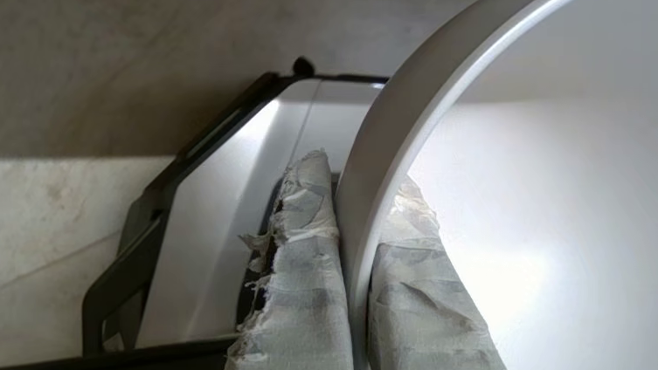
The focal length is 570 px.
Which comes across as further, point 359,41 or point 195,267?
point 359,41

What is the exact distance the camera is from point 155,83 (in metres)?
0.705

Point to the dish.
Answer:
[612,237]

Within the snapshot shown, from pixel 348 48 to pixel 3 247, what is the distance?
523 millimetres

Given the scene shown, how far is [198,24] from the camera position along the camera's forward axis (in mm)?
718

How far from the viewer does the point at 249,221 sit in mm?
522

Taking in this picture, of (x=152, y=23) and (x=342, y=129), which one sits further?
(x=152, y=23)

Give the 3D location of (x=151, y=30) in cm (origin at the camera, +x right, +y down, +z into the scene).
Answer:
(-21.9, -19.0, 69.3)

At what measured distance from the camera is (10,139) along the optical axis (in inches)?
25.23

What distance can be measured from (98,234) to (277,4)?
1.250ft

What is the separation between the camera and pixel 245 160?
1.685ft

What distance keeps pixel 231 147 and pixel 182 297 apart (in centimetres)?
14.5

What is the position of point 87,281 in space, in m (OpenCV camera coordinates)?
(-0.311, 0.124, 0.707)

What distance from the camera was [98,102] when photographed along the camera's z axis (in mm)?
678

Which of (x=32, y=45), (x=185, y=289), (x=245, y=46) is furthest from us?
(x=245, y=46)

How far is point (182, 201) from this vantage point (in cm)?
50.9

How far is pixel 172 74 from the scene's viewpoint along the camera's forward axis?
71.4 centimetres

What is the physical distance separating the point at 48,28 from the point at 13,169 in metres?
0.170
